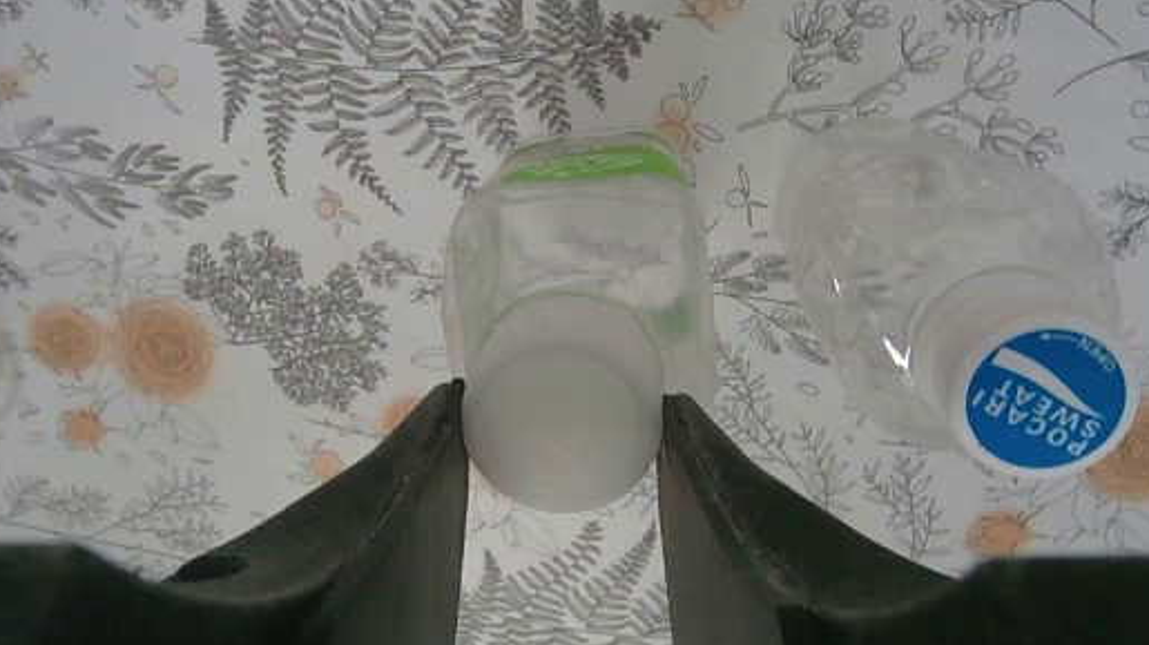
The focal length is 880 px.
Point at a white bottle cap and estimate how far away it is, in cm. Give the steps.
Pixel: (1029, 376)
Edges: (960, 282), (1093, 461)
Apparent span = √((1093 − 960)² + (461 − 282)²) = 223 px
Actual span ≈ 3.6 cm
Depth = focal length × actual span / apparent span = 880 × 3.6 / 223 = 14.2 cm
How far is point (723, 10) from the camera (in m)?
0.282
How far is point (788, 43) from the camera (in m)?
0.282
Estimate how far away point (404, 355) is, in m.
0.328
